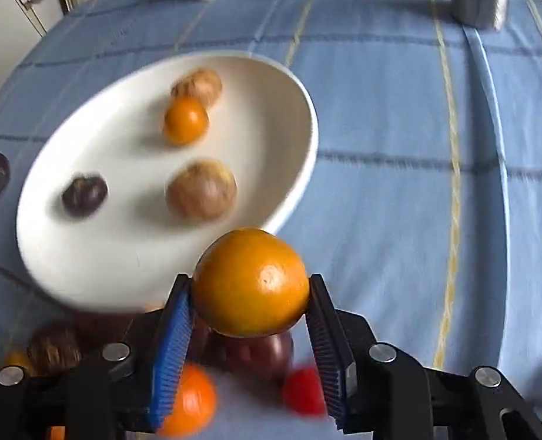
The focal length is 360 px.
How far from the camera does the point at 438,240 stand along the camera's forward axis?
0.217 meters

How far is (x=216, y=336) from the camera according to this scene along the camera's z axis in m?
0.205

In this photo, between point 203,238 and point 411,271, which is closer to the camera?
point 411,271

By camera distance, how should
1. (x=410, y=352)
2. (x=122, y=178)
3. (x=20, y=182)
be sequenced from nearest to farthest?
(x=410, y=352)
(x=122, y=178)
(x=20, y=182)

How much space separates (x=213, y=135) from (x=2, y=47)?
144.5cm

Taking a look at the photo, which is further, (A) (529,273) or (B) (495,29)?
(B) (495,29)

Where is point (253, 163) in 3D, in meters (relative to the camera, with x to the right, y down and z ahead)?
(-0.013, -0.042, 0.265)

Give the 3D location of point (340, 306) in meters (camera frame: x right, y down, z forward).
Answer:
(0.042, 0.052, 0.212)

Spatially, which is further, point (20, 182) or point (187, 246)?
point (20, 182)

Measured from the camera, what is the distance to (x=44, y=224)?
0.849ft

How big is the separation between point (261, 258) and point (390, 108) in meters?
0.226

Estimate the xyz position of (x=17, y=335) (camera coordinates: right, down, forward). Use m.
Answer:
(-0.215, 0.104, 0.244)

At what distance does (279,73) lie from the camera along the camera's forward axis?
0.906 feet

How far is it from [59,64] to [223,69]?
0.358 metres

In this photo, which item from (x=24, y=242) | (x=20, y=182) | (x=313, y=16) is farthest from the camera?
(x=313, y=16)

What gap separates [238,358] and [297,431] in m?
0.057

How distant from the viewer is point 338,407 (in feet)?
0.245

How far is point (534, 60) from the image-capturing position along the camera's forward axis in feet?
0.892

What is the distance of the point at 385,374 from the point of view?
7.5 centimetres

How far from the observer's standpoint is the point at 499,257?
19.3 centimetres

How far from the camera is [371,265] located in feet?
0.724

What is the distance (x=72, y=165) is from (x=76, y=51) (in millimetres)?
314

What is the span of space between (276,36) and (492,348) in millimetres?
363
